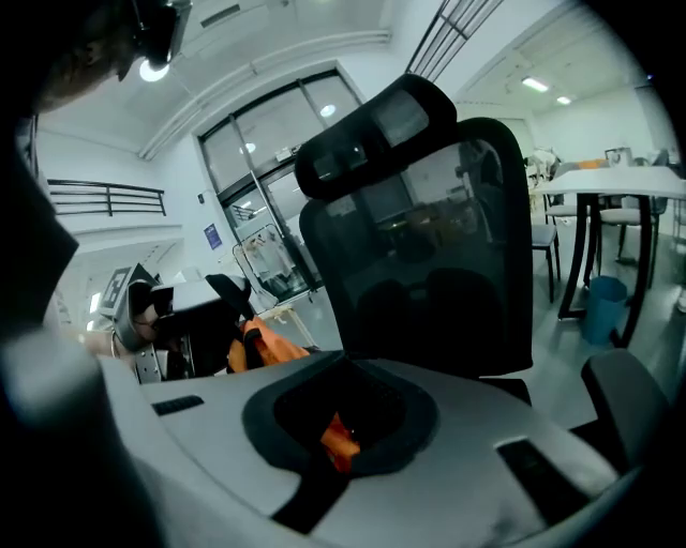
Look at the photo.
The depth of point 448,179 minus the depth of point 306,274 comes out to -2908 mm.
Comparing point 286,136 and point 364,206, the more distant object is point 286,136.
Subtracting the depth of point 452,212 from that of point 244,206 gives 2560 mm.
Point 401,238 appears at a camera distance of 310 mm.
